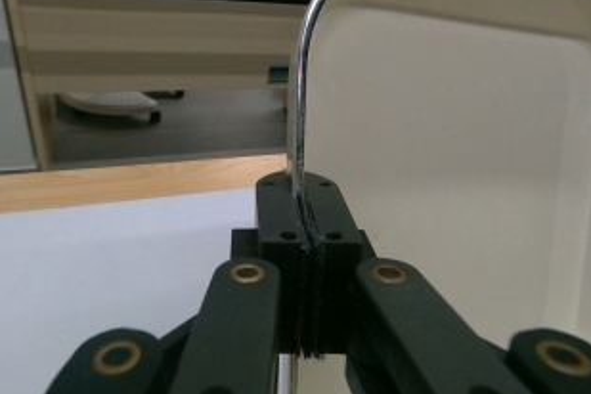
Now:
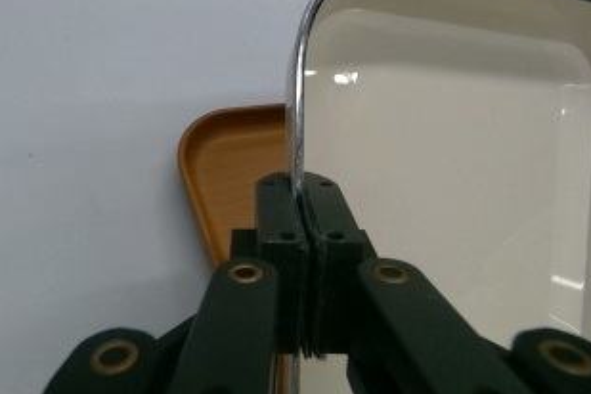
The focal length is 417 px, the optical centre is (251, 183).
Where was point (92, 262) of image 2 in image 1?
out of view
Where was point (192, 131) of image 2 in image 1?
out of view
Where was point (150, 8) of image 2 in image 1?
[69, 300]
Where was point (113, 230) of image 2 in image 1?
out of view
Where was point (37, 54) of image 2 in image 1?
out of view
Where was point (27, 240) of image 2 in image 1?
out of view
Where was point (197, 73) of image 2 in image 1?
hidden
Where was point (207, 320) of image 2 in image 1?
on the gripper
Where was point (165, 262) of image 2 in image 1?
out of view
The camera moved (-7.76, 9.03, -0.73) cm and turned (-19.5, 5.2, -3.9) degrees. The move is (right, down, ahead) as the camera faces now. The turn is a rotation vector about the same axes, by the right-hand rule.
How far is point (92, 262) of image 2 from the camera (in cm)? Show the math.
In image 1: out of view, so can't triangulate
Depth by eye: about 15.9 cm
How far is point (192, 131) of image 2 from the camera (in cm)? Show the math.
In image 1: out of view, so can't triangulate
Depth by eye: about 19.3 cm
